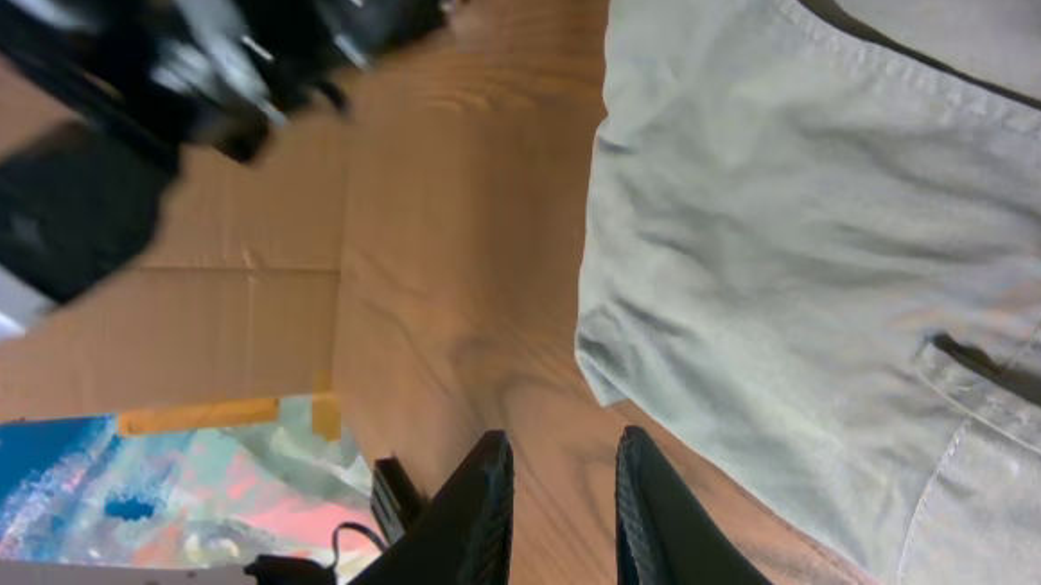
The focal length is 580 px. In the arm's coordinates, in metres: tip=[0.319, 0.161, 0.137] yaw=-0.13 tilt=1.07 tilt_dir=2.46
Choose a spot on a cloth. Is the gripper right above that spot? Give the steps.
Cloth: at (864, 291)
Where the gripper would land: (914, 403)
Offset right in the picture: about -0.016 m
Offset up in the picture: about 0.030 m
Picture right, in the arm's axes = (cos(yaw), sin(yaw)) = (cos(-0.13), sin(-0.13)) = (0.992, -0.130)
Picture up, in the arm's axes = (-sin(yaw), cos(yaw)) = (0.130, 0.992)
Move = offset right * picture right + offset up * picture up = -0.016 * (0.992, -0.130) + 0.030 * (0.130, 0.992) = (-0.012, 0.032) m
New position = tip + move = (0.319, 0.161) + (-0.012, 0.032) = (0.307, 0.193) m
Length of the move = sqrt((-0.012)^2 + 0.032^2) = 0.034 m
Lined up (within 0.02 m)? 0.034 >= 0.02, so no
